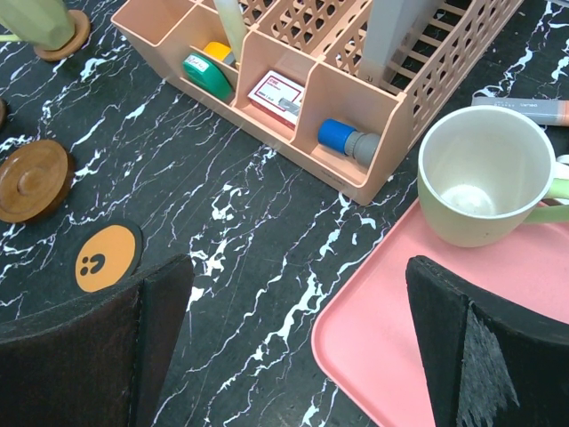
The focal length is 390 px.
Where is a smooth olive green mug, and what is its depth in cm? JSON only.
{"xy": [487, 178], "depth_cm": 31.5}
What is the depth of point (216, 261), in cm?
37.7
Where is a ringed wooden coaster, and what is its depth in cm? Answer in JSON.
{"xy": [32, 180], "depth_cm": 46.2}
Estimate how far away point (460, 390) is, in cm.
9.5
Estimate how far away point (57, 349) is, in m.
0.071
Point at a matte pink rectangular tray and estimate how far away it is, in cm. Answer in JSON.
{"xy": [556, 269], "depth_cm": 30.4}
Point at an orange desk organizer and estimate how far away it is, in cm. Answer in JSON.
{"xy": [307, 33], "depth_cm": 43.6}
